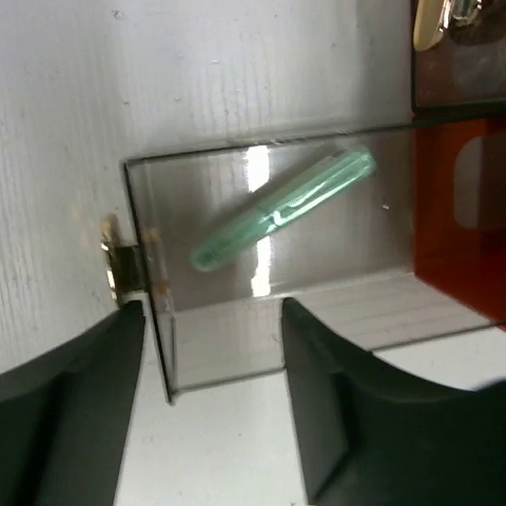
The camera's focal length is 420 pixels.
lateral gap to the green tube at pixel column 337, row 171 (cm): 5.7 to the right
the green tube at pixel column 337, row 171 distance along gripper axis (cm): 7.3
